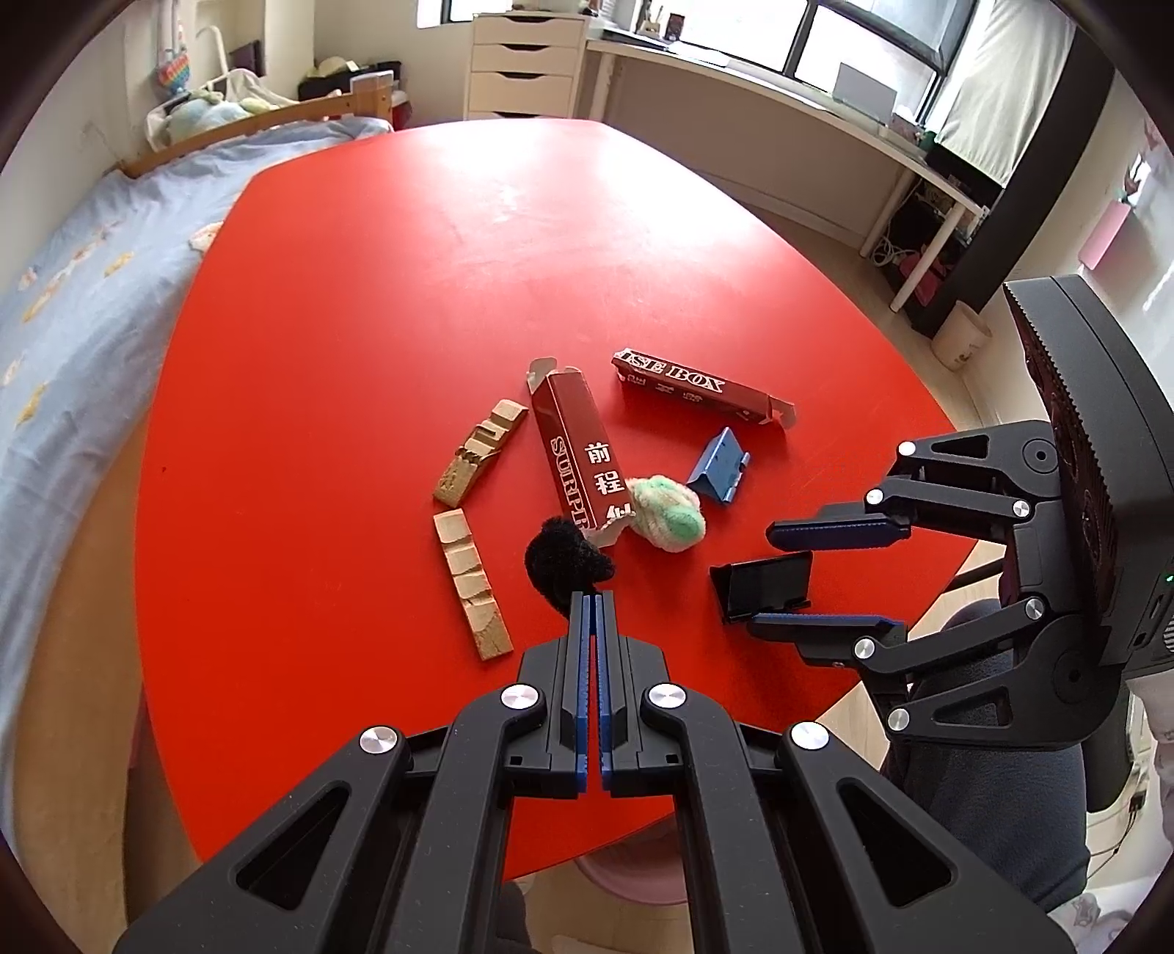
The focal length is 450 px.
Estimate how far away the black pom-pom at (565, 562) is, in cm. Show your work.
True size ≈ 2.1 cm
Edges: (537, 591), (589, 539)
Apparent size = √((589 - 537)² + (591 - 539)²) = 74 px
Depth = focal length · true size / apparent size = 450 · 2.1 / 74 = 12.8 cm
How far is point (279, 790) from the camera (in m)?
0.104
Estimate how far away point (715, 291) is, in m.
0.283
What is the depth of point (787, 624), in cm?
14.4
